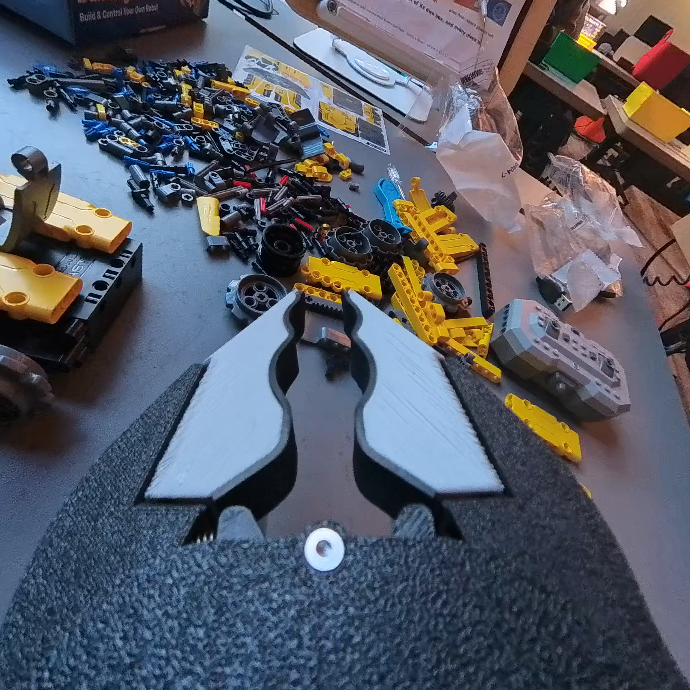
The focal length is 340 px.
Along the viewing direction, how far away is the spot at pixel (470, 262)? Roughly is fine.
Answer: 35 centimeters.
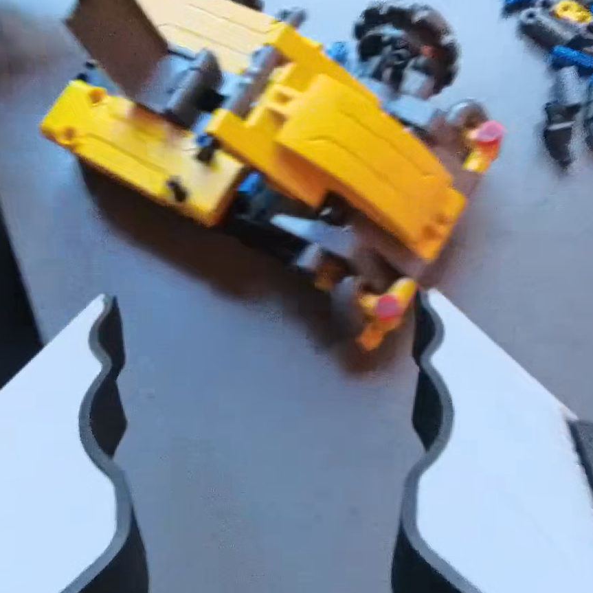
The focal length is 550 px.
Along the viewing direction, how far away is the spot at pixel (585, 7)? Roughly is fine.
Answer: 23 centimeters.
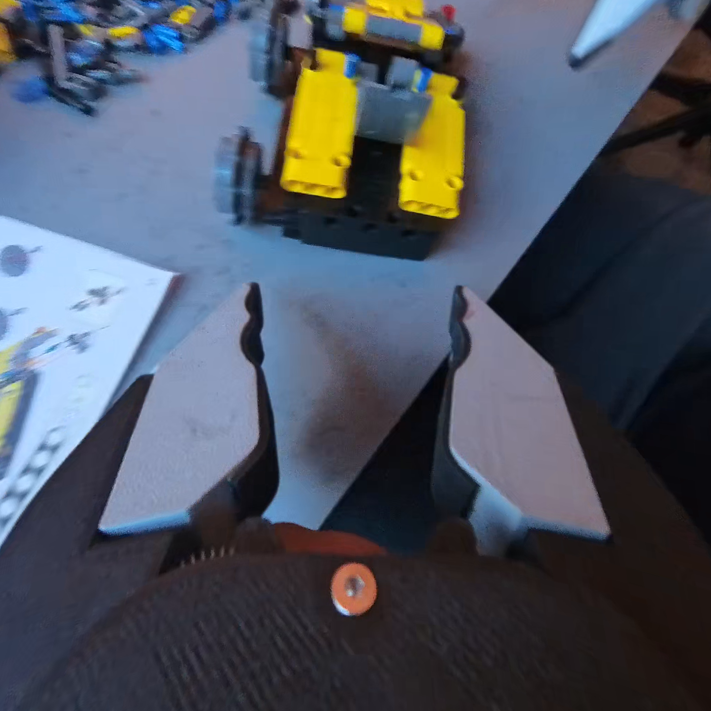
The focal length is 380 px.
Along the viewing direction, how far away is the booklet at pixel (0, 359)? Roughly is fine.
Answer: 15 centimeters.
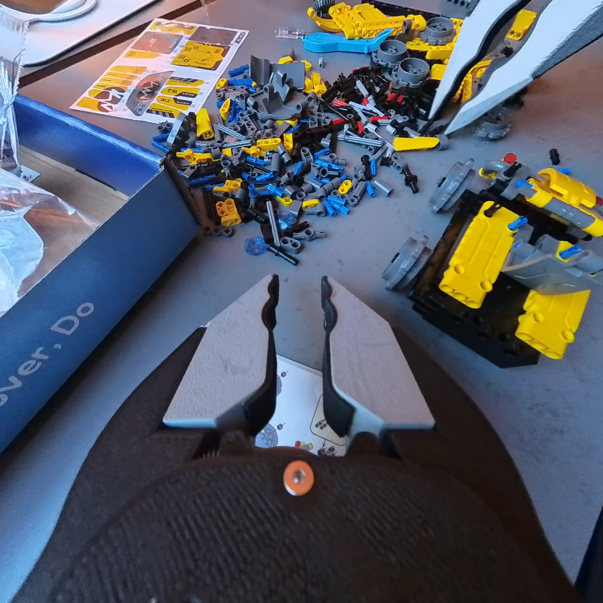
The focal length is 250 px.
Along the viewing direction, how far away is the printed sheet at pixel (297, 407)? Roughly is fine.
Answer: 15 centimeters.
